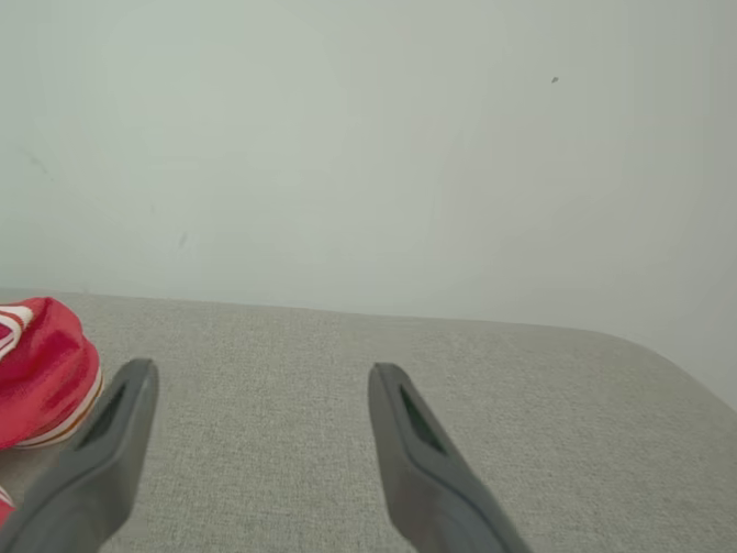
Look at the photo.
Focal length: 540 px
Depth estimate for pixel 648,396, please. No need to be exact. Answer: 419 millimeters
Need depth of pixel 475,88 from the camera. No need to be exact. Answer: 609 millimeters
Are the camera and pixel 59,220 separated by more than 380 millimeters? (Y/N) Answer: Y
